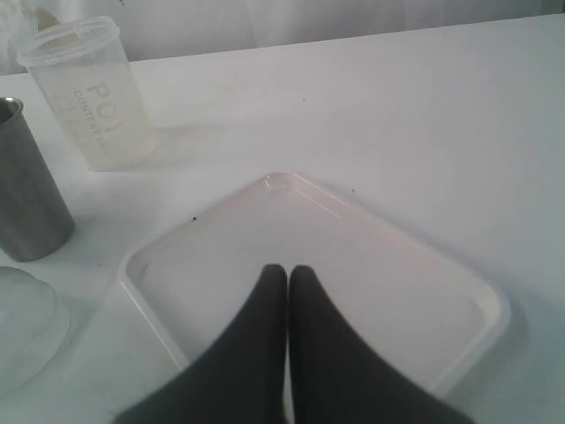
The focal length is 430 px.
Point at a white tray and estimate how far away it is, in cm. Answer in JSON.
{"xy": [490, 305], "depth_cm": 27.9}
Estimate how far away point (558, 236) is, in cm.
32.0
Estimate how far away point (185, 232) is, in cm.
37.5
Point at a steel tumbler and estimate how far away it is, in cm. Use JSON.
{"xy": [26, 195], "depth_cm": 35.5}
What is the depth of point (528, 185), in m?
0.368
